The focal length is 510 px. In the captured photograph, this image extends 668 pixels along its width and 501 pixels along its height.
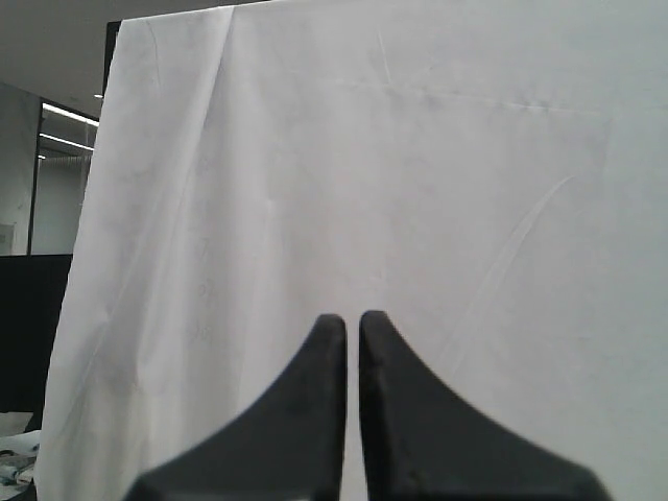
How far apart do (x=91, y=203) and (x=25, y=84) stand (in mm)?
3484

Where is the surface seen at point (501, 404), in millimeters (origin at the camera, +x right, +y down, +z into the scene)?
(241, 248, 741)

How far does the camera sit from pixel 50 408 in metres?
0.938

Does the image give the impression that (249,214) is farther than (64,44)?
No

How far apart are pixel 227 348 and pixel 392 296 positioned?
0.943ft

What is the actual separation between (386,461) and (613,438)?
776 mm

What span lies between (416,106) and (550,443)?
0.523 metres

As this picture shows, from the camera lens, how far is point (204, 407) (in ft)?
2.817

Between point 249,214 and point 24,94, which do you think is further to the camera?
point 24,94

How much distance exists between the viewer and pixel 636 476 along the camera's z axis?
27.27 inches

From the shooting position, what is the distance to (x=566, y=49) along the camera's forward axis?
0.750 m

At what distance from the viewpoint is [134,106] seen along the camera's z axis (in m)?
0.940

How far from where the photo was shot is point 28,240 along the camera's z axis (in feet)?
13.449

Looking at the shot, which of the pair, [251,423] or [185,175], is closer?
[251,423]

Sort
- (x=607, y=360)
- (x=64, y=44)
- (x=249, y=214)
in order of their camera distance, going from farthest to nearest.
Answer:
(x=64, y=44)
(x=249, y=214)
(x=607, y=360)

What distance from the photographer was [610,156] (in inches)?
28.60

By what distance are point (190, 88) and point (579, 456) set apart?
32.72 inches

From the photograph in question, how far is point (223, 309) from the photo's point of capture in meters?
0.854

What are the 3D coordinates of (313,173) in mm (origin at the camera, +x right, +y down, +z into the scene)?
(-31, -92, 832)

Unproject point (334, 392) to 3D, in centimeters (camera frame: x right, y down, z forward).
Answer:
(0.0, 2.6, 8.2)

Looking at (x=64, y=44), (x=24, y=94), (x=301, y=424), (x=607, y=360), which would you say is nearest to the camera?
(x=301, y=424)

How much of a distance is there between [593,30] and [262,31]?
20.18 inches

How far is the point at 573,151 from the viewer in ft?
2.426
